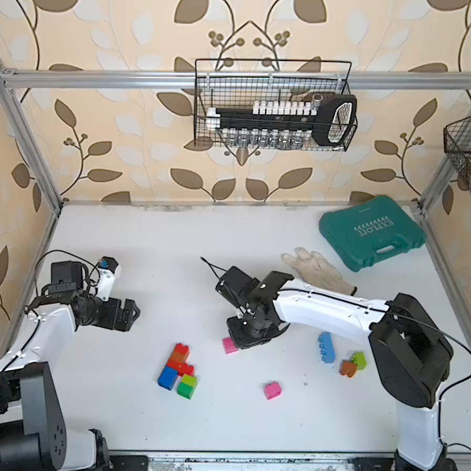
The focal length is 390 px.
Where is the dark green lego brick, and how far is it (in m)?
(184, 390), 0.845 m
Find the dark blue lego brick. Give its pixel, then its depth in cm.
(168, 378), 87.9 cm
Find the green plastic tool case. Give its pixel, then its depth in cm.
(363, 231), 109.0 cm
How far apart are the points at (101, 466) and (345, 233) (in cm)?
82.1
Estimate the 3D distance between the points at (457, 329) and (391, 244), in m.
0.268
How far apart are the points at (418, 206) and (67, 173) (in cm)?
110.7
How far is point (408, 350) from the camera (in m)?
0.499
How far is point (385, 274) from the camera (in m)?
1.066
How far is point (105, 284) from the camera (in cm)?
82.5
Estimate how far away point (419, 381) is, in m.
0.494
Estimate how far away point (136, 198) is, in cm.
125.1
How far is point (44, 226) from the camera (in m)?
1.232
